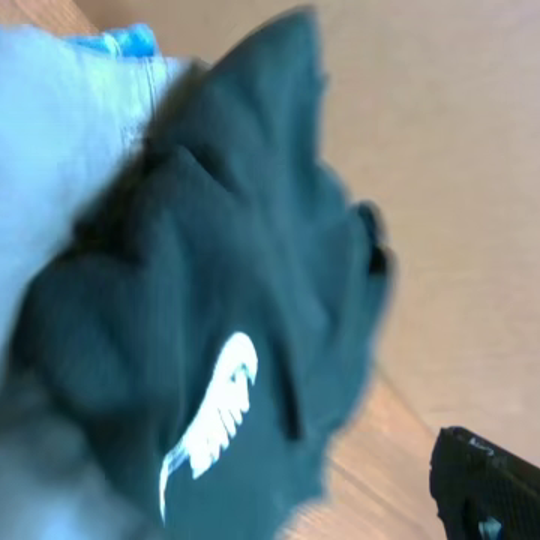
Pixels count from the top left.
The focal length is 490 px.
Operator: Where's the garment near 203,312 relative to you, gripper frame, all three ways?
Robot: My fingers reach the garment near 203,312 once I move 1 mm to the right, 5 mm up and 41 mm forward.
